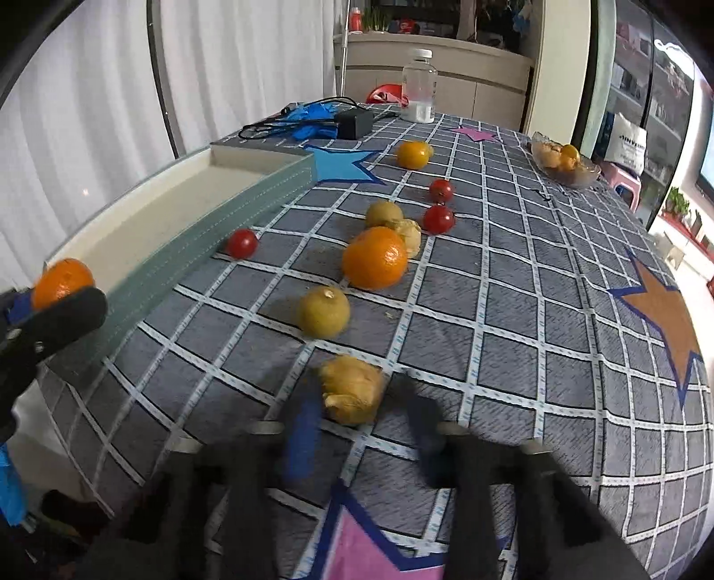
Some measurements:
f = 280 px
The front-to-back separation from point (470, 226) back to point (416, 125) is 222 millimetres.
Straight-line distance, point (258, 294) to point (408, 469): 130 millimetres.
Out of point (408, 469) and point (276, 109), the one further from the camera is point (276, 109).
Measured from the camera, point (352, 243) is 157 millimetres away.
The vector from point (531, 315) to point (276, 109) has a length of 1388 millimetres.
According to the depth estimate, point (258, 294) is 164 millimetres from the camera.
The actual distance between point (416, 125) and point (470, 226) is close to 353 millimetres.
